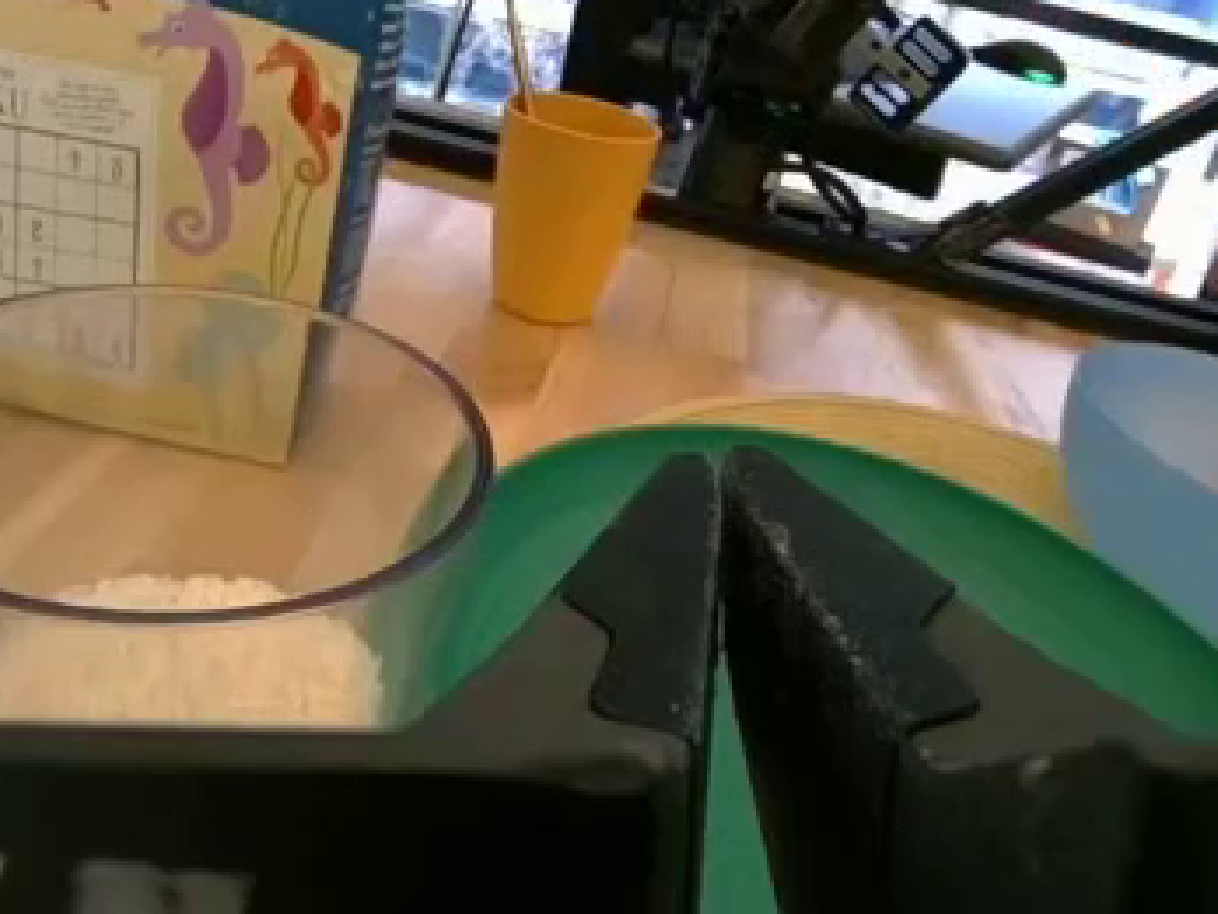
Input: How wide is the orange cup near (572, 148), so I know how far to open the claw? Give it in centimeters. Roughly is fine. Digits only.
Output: 7
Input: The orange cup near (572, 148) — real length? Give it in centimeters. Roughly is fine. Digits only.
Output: 12
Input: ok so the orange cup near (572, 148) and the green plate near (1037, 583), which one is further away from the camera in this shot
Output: orange cup
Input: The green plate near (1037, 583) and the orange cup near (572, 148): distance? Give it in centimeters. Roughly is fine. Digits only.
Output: 28
